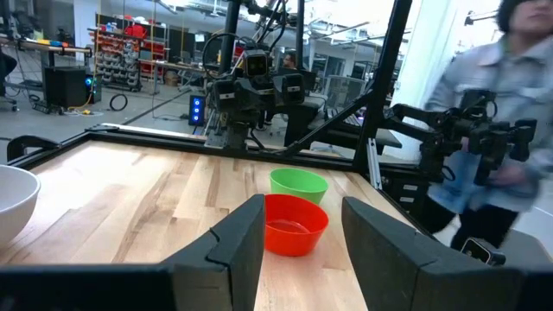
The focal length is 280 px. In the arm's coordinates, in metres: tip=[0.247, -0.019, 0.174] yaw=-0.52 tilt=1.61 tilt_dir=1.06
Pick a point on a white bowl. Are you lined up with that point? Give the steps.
White bowl: at (20, 182)
Where the gripper would land, going straight down: below the image
Error right in the image ≈ -0.288 m
Error up in the image ≈ 0.193 m
Image right, in the arm's axes = (cos(yaw), sin(yaw)) = (cos(-0.52), sin(-0.52)) = (0.868, -0.497)
Image up, in the arm's axes = (-sin(yaw), cos(yaw)) = (0.497, 0.868)
Move = error right × image right + error up × image up = -0.288 × (0.868, -0.497) + 0.193 × (0.497, 0.868) = (-0.154, 0.311) m
Target = tip + move = (0.247, -0.019) + (-0.154, 0.311) = (0.093, 0.292) m
Length of the move = √((-0.154)² + 0.311²) = 0.347 m
Lined up (within 0.02 m)? 0.347 ≥ 0.02, so no
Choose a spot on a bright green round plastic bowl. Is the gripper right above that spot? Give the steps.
Bright green round plastic bowl: at (295, 181)
Where the gripper would land, going straight down: below the image
Error right in the image ≈ 0.047 m
Error up in the image ≈ 0.398 m
Image right, in the arm's axes = (cos(yaw), sin(yaw)) = (cos(-0.52), sin(-0.52)) = (0.868, -0.497)
Image up, in the arm's axes = (-sin(yaw), cos(yaw)) = (0.497, 0.868)
Move = error right × image right + error up × image up = 0.047 × (0.868, -0.497) + 0.398 × (0.497, 0.868) = (0.239, 0.322) m
Target = tip + move = (0.247, -0.019) + (0.239, 0.322) = (0.486, 0.303) m
Length of the move = √(0.239² + 0.322²) = 0.401 m
Lined up (within 0.02 m)? 0.401 ≥ 0.02, so no
